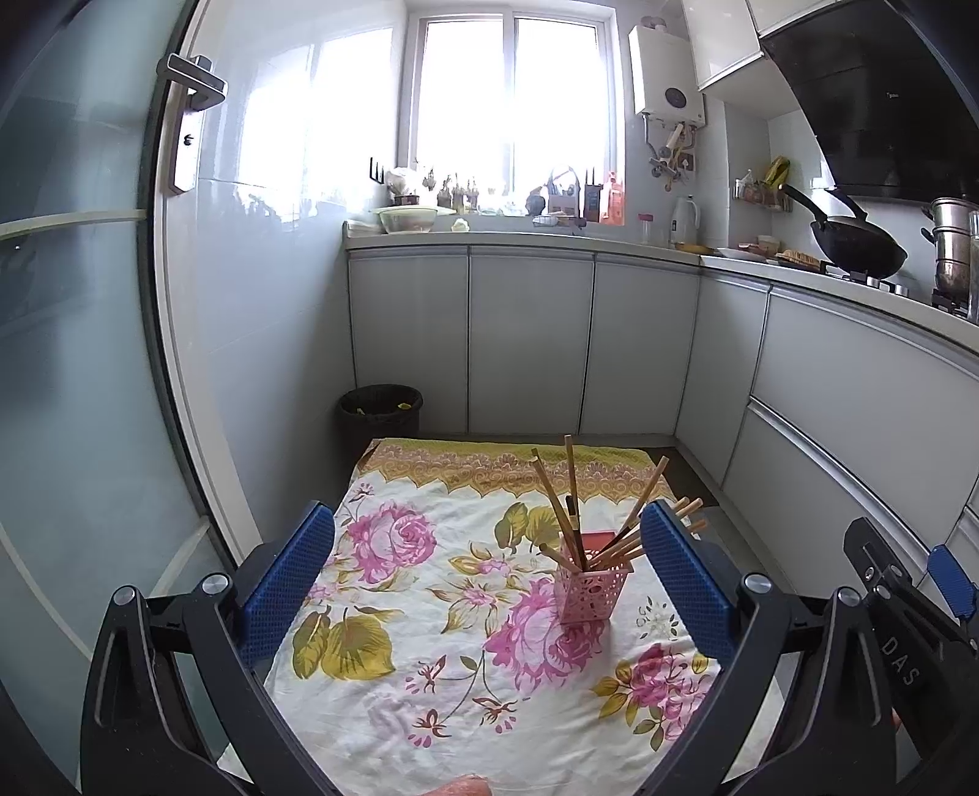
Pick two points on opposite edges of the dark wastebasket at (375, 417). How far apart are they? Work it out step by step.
Physical span: about 27.6 cm
Endpoints: (340, 434), (421, 395)
Span in the image = sqrt((421 - 340)^2 + (434 - 395)^2) = 90 px
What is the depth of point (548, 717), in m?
0.288
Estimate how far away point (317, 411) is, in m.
0.953
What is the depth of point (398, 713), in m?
0.284
